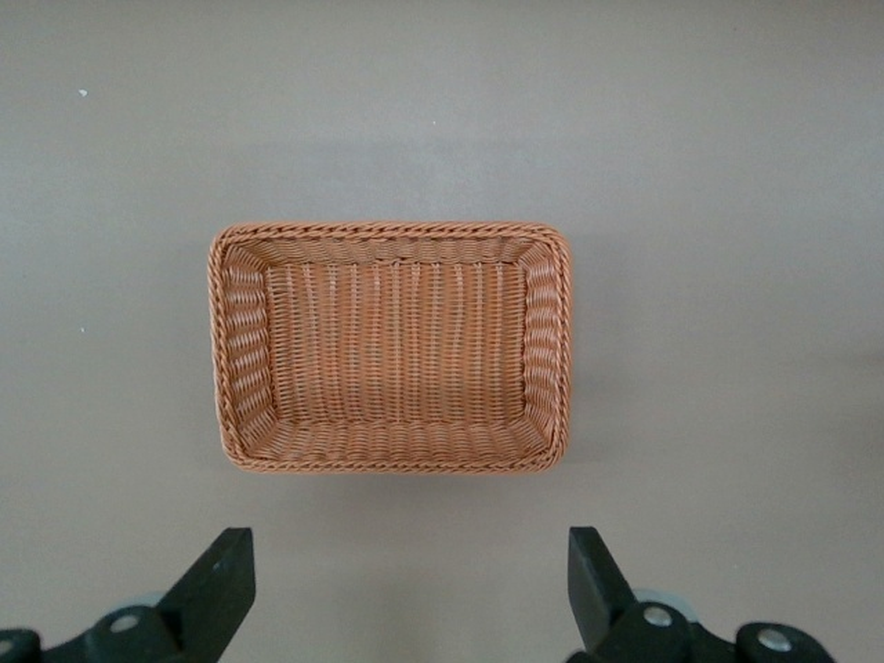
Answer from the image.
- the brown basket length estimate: 34.3 centimeters.
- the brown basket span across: 24.3 centimeters.
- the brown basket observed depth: 57.4 centimeters.
